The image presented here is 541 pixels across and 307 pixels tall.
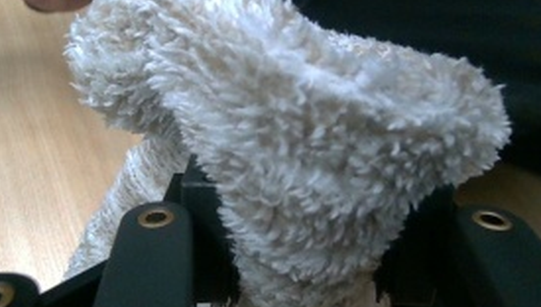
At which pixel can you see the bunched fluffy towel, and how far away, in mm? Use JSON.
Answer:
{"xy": [300, 140], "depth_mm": 68}

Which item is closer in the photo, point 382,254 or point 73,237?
point 382,254

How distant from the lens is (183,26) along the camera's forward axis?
0.07 meters

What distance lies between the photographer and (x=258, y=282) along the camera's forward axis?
0.259 feet

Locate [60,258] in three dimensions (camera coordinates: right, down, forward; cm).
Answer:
(-10.9, 5.4, 21.9)

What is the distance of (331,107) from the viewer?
65mm

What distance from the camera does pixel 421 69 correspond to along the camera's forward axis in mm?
69

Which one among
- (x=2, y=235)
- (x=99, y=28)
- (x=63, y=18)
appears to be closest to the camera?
(x=99, y=28)

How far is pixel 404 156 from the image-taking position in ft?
0.22

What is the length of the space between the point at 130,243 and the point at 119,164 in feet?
0.65

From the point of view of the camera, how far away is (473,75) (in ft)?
0.23

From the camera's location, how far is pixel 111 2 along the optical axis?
3.26 inches

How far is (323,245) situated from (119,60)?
54 millimetres

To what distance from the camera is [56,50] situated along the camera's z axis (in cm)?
30.0

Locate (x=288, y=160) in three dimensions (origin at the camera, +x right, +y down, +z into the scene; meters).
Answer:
(0.003, 0.001, 0.069)

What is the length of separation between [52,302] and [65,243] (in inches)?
7.11

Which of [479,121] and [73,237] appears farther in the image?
[73,237]
